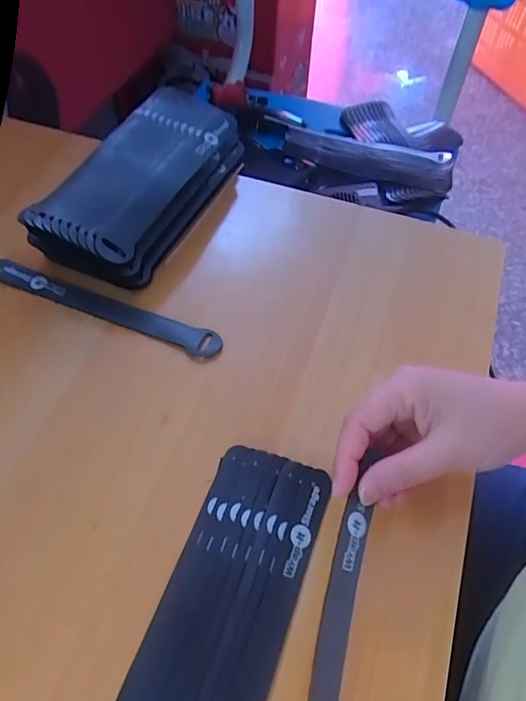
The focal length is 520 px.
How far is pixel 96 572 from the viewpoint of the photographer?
1.017 feet

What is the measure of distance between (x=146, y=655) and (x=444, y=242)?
390mm

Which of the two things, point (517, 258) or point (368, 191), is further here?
point (517, 258)

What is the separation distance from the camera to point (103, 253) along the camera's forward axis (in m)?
0.393

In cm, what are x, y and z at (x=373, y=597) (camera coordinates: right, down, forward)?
(8.7, 19.3, 40.7)

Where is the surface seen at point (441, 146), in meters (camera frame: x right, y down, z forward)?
(0.240, -0.274, 0.701)

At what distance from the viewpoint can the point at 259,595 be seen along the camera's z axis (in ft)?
0.970

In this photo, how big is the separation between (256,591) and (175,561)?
51 millimetres

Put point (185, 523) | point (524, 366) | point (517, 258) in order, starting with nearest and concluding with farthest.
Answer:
point (185, 523) < point (524, 366) < point (517, 258)

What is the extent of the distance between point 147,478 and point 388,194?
45.6 centimetres

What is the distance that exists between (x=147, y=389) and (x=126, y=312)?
76mm

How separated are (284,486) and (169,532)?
0.076 meters

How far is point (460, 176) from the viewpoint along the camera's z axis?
162.7cm

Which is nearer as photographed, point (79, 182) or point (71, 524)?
point (71, 524)

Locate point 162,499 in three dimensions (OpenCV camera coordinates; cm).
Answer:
(-6.3, 9.4, 32.9)

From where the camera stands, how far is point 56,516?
1.078 ft

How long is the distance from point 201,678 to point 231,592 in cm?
4.4

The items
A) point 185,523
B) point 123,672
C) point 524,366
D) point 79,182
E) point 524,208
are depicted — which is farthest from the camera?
point 524,208

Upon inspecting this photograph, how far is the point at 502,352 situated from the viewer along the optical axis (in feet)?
3.337

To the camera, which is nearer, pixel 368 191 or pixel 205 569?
pixel 205 569

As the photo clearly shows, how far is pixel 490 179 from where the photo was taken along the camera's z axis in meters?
1.669

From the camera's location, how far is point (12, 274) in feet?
1.478

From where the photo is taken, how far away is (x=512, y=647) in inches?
11.40
